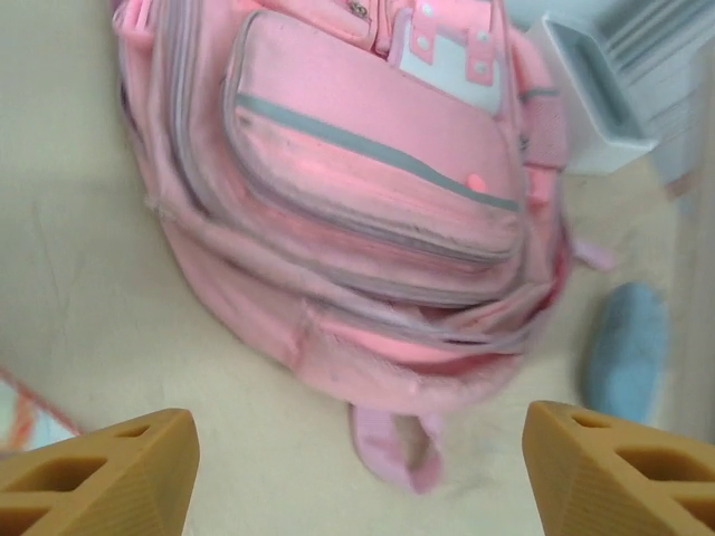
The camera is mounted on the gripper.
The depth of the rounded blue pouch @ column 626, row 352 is 36cm.
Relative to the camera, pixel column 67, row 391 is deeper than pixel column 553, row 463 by 12cm.
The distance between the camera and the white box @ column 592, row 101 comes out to 47cm.
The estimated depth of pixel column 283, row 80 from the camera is 25cm.
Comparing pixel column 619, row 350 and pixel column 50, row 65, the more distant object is pixel column 619, row 350.
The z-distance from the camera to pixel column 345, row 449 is 25cm.
